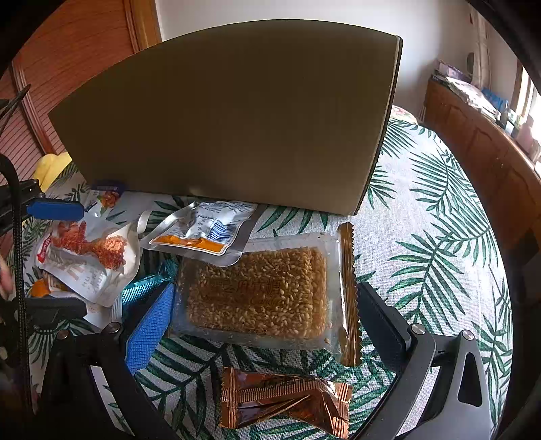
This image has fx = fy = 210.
### Would you say the surface at (x=291, y=204) or the surface at (x=315, y=123) is farther from the camera?
surface at (x=291, y=204)

### Would you say the surface at (x=202, y=114) or the surface at (x=202, y=56) is farther from the camera?
surface at (x=202, y=114)

### Would you say the surface at (x=311, y=139) or the surface at (x=379, y=215) is farther from the camera?
surface at (x=379, y=215)

### Say how far the surface at (x=202, y=114) is from the surface at (x=202, y=56). [cm] Roughly is fine.
3

